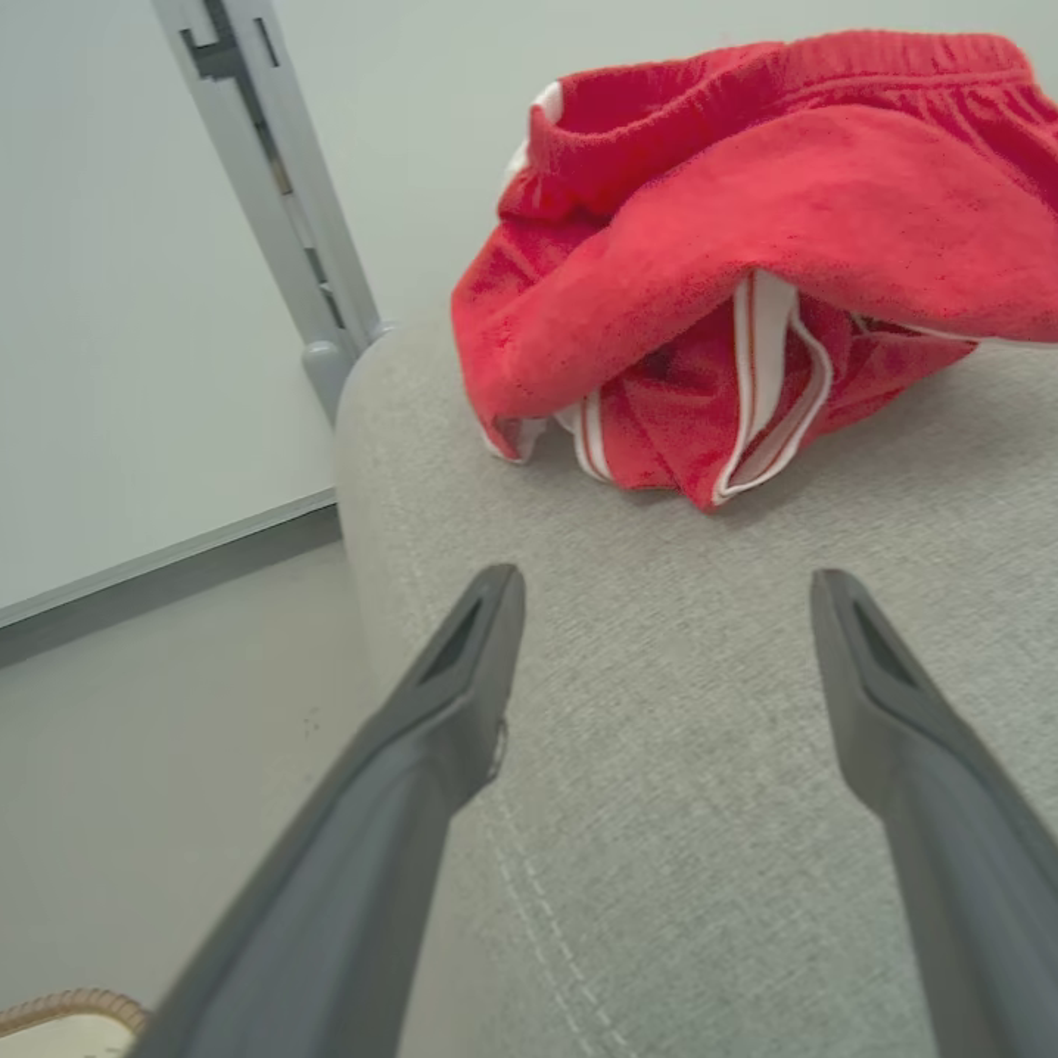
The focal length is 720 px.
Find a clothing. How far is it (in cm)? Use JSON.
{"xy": [799, 211], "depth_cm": 19.8}
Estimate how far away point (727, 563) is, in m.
0.24
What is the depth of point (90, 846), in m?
0.58
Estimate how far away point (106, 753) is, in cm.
65.0
